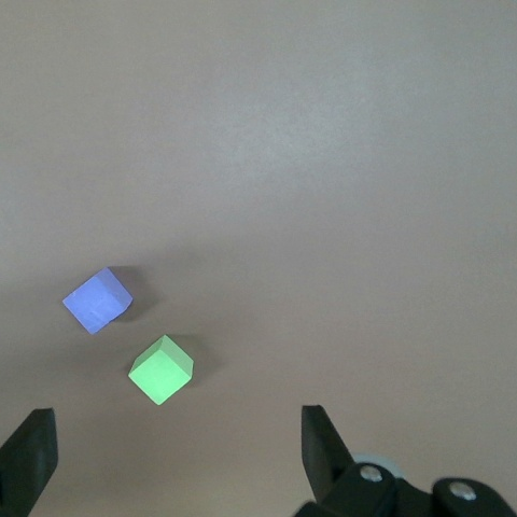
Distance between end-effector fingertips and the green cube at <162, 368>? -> roughly 39.7 centimeters
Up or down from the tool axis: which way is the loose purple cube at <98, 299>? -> down
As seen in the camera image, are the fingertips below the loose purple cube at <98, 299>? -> yes
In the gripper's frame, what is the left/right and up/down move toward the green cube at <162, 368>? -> 4.7 centimeters to the left, 12.7 centimeters down
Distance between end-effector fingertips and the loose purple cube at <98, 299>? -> roughly 39.5 centimeters
